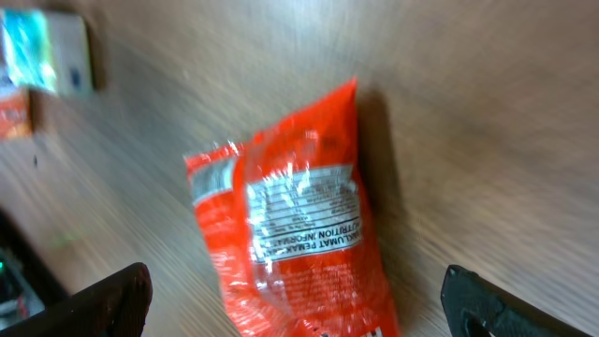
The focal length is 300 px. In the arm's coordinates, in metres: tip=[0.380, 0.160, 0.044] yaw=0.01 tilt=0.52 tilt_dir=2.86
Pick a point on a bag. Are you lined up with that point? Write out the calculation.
Bag: at (284, 216)
Going straight down, the gripper lands at: (319, 252)
Offset right in the picture ≈ -0.013 m
Offset up in the picture ≈ 0.012 m
Picture right, in the arm's axes = (cos(yaw), sin(yaw)) = (cos(0.01), sin(0.01)) = (1.000, 0.010)
Picture up, in the arm's axes = (-sin(yaw), cos(yaw)) = (-0.010, 1.000)
Move = offset right · picture right + offset up · picture up = -0.013 · (1.000, 0.010) + 0.012 · (-0.010, 1.000) = (-0.013, 0.012) m
Target = tip + move = (0.380, 0.160) + (-0.013, 0.012) = (0.367, 0.172) m
Distance to move = √((-0.013)² + 0.012²) = 0.018 m
Lined up (within 0.02 m)? 0.018 < 0.02, so yes
